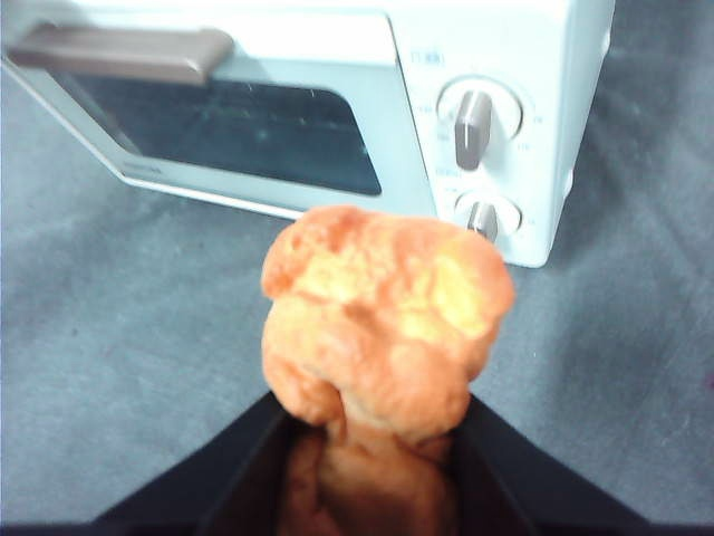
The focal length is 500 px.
Query: Please tell me the depth of pixel (200, 54) as seen from the camera. Give it in mm.
Result: 225 millimetres
Query: How far are pixel (530, 230) and pixel (102, 182) from each other, in mm?
Result: 426 millimetres
Query: Which object, pixel (530, 230) or pixel (285, 362), has more distance to the camera?
Result: Pixel (530, 230)
Query: For pixel (102, 182) and pixel (567, 412), which is farther from the camera?
Result: Pixel (102, 182)
Query: From the camera's viewpoint, is pixel (122, 488) closer in than pixel (317, 307)?
Result: No
Query: What's the 3D distance pixel (200, 54) to pixel (567, 412), in mm?
Result: 271 millimetres
Query: Give me the direct distance from pixel (285, 362) to pixel (122, 488). Give it in mm.
Result: 317 millimetres
